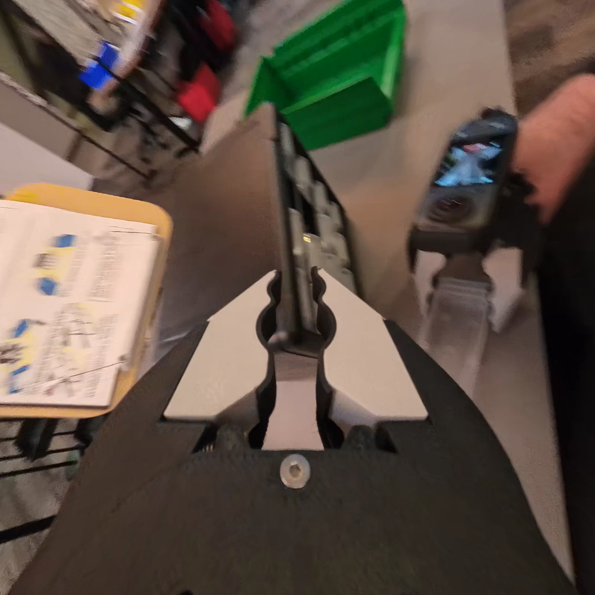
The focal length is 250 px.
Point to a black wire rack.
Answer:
(129, 106)

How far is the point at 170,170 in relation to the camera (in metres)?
2.612

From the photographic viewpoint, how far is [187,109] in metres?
2.409

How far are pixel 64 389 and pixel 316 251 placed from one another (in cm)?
37.4

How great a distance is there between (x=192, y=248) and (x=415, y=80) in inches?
19.32

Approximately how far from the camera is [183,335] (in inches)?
8.71

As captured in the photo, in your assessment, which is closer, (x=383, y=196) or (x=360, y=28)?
(x=383, y=196)

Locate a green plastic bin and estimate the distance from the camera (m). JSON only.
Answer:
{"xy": [331, 74], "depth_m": 0.543}

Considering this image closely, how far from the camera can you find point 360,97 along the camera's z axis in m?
0.392

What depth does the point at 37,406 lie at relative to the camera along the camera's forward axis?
1.045 ft

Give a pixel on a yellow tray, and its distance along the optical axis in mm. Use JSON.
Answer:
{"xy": [154, 209], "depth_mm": 432}

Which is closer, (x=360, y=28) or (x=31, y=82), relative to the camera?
(x=360, y=28)

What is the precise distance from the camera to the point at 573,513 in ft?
0.714

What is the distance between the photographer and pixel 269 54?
2.212 metres

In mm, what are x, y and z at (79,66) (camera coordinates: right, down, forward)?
(-2056, -2173, 2351)

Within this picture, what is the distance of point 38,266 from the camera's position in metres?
0.363

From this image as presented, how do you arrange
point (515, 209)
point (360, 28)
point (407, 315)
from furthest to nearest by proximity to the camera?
1. point (360, 28)
2. point (407, 315)
3. point (515, 209)

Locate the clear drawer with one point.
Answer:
(457, 309)

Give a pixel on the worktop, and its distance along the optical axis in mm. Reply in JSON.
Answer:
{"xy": [370, 161], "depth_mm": 439}

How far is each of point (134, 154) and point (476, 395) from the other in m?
4.474

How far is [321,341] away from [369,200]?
312 mm

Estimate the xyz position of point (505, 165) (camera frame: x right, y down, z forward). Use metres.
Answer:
(0.128, -0.081, 0.153)

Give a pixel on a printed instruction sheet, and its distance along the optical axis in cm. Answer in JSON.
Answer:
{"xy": [71, 296], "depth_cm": 36.2}
